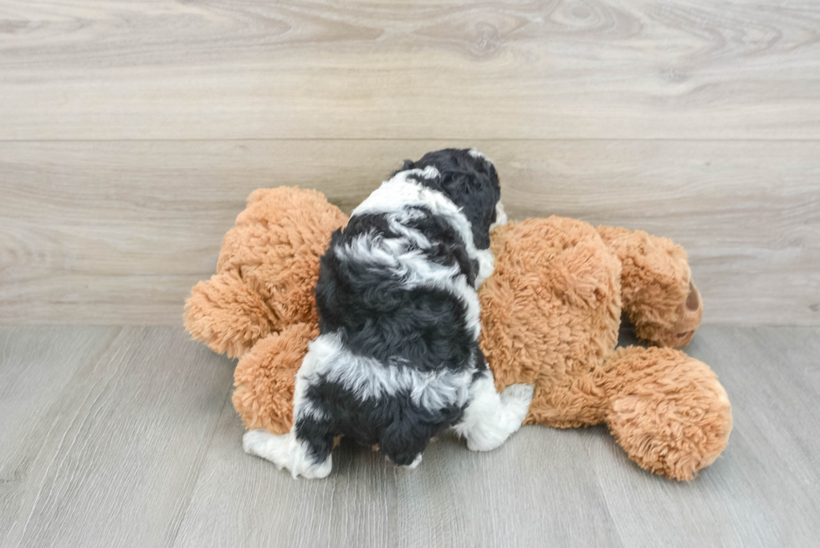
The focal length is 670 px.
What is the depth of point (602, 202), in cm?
59.1
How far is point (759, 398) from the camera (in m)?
0.562
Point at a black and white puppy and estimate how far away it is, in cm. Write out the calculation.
Location: (402, 325)
Endpoints: (324, 475), (462, 151)
Size in the image = √((462 - 324)² + (475 - 151)²) = 352 px
Physical size ≈ 23.6 cm
Distance from the camera = focal length × physical size / size in the image = 670 × 23.6 / 352 = 44.9 cm
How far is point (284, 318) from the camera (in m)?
0.526
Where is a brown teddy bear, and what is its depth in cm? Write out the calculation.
Location: (520, 325)
Endpoints: (197, 284), (712, 371)
Size in the image = √((712 - 197)² + (371 - 284)²) = 522 px
Physical size ≈ 40.3 cm
Distance from the camera = focal length × physical size / size in the image = 670 × 40.3 / 522 = 51.7 cm
